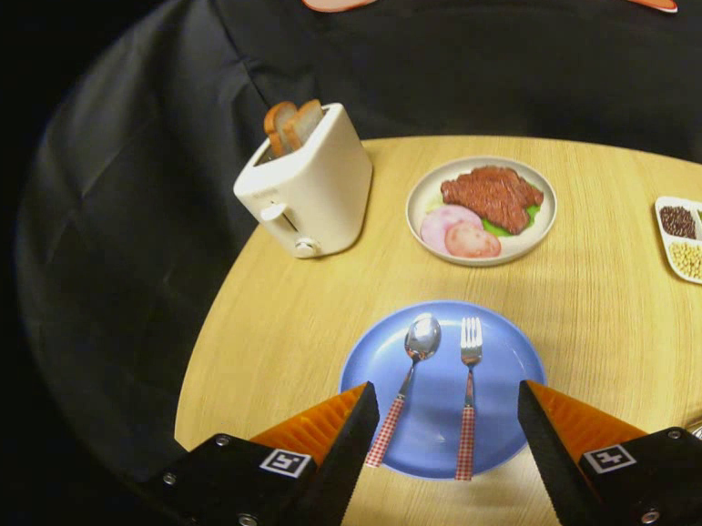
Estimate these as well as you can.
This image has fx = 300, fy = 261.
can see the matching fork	YES
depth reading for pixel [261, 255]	51.9 centimetres
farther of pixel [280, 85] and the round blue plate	pixel [280, 85]
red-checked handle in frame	YES
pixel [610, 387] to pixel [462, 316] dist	18.2 centimetres
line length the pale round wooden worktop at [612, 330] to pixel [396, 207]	36.1 centimetres
